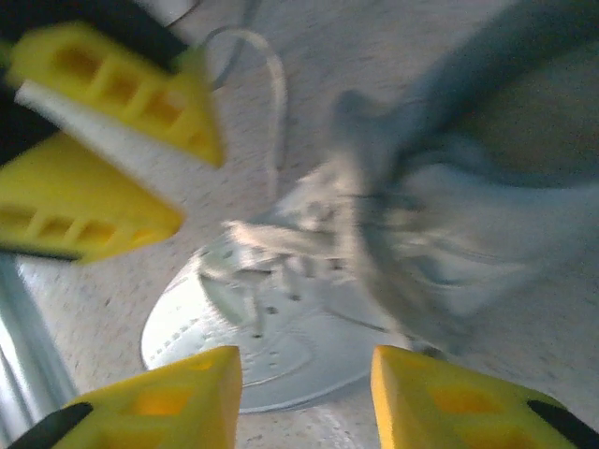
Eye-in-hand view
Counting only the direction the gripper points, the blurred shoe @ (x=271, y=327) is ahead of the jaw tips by 49 mm.
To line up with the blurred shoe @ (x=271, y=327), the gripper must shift left.
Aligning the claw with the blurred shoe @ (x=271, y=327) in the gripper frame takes 14 mm left and 31 mm down.
